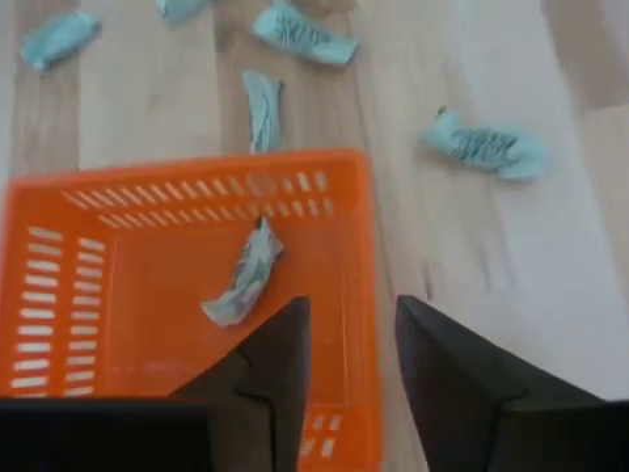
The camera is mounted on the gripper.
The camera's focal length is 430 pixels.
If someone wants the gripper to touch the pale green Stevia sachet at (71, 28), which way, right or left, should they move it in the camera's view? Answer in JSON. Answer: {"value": "left"}
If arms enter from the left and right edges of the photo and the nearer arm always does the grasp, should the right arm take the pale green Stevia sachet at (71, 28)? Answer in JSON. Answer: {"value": "no"}
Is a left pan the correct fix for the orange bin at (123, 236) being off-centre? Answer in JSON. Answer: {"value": "yes"}
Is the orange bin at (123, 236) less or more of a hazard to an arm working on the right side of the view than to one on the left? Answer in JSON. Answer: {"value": "less"}
